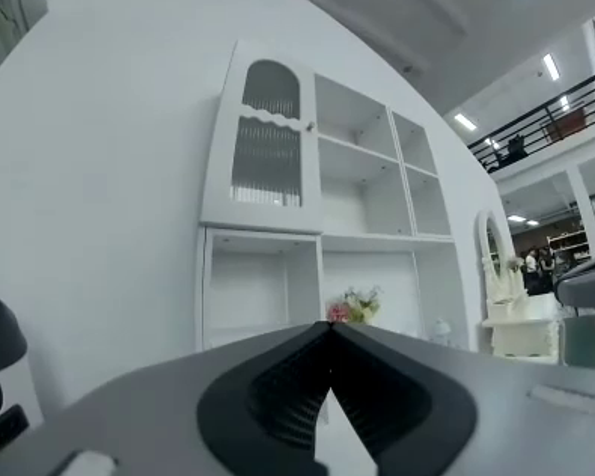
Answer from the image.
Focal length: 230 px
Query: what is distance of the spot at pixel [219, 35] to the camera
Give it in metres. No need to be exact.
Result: 0.86 m
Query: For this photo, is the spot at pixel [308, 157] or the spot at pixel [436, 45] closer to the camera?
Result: the spot at pixel [308, 157]
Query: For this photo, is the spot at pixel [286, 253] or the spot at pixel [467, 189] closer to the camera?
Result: the spot at pixel [286, 253]
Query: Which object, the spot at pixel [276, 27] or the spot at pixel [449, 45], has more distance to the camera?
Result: the spot at pixel [449, 45]
